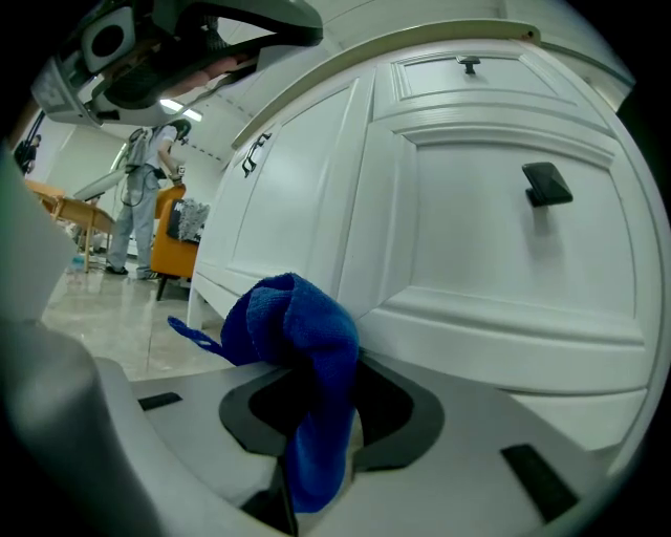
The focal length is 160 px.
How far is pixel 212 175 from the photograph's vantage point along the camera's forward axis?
9.587ft

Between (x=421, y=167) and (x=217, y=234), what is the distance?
471 millimetres

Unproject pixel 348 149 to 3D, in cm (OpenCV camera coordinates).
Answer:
(1.3, -13.6, 14.7)

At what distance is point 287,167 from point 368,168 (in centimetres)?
16.1

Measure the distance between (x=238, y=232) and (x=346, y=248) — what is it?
0.257m

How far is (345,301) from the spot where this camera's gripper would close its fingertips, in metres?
0.037

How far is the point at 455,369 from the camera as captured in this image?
0.071m

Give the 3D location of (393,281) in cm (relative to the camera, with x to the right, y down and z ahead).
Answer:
(3.8, 0.5, 10.1)

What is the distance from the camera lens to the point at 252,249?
0.227 metres

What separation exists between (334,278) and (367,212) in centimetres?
5.8

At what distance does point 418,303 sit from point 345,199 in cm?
10.4

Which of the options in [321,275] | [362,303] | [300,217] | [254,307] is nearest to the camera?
[254,307]

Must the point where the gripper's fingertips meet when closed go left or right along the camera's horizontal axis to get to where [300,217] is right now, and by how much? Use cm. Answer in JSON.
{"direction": "left", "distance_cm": 3.4}

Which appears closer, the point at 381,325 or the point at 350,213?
the point at 381,325

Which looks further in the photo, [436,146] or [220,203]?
[220,203]

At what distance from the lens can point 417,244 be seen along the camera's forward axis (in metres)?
0.100

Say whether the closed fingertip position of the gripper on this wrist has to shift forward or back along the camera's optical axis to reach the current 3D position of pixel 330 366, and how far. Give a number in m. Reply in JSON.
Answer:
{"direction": "back", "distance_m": 0.023}

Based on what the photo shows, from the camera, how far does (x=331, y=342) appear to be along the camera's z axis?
83mm

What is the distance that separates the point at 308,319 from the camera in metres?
0.083

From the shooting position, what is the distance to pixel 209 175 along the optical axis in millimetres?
2866

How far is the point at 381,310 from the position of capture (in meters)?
0.101

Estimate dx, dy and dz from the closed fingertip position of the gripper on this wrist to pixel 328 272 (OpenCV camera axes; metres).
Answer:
(0.001, -0.054, 0.023)

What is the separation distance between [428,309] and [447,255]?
37 millimetres

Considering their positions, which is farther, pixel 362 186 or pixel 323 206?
pixel 323 206

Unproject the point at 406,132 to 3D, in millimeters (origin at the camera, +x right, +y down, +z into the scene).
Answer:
(64, -129, 109)

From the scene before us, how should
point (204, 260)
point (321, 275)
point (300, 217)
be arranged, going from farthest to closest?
point (204, 260) > point (300, 217) > point (321, 275)

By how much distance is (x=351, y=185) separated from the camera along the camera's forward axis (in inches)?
5.22
